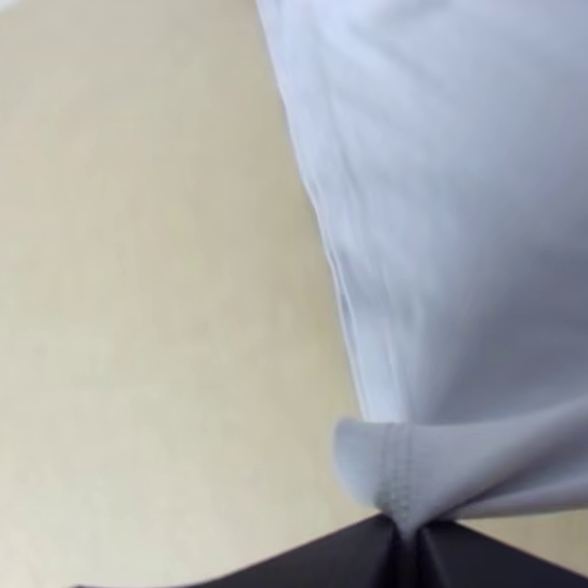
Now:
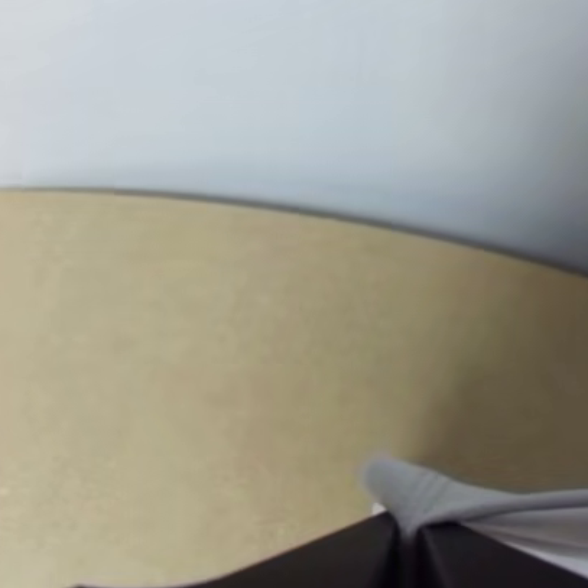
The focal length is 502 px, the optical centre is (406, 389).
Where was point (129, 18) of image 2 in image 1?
out of view
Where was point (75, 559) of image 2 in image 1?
[99, 63]
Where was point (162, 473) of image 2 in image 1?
[144, 15]
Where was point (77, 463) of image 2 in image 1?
[98, 35]
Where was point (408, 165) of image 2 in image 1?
out of view
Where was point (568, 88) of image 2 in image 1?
out of view
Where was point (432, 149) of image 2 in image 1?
out of view
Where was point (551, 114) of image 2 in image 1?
out of view
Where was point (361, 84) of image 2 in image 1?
out of view
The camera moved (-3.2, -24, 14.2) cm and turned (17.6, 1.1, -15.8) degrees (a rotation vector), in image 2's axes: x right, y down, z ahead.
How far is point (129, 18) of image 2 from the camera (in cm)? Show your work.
Same point in image 1: out of view, so can't triangulate
Estimated depth ≈ 12.9 cm
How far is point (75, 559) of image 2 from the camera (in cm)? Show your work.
Same point in image 1: (99, 63)
Lens distortion: too large to triangulate
Estimated depth ≈ 14.0 cm
